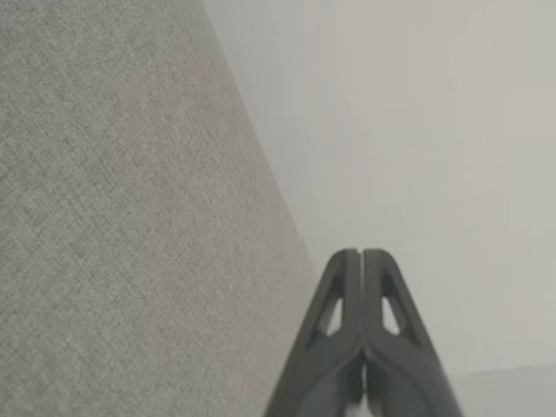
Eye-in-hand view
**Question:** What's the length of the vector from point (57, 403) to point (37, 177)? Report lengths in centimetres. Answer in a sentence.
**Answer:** The distance of point (57, 403) from point (37, 177) is about 7 cm.

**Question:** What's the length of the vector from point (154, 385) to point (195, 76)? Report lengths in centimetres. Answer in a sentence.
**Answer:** The distance of point (154, 385) from point (195, 76) is about 15 cm.

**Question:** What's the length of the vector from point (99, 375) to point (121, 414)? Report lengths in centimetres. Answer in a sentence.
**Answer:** The distance of point (99, 375) from point (121, 414) is about 2 cm.

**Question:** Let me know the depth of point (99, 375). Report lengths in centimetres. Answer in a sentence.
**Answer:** From the lens, point (99, 375) is about 19 cm away.

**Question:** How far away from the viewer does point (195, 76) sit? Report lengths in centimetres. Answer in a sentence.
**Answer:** Point (195, 76) is at a depth of 29 cm.

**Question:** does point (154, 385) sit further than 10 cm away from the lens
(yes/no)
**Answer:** yes

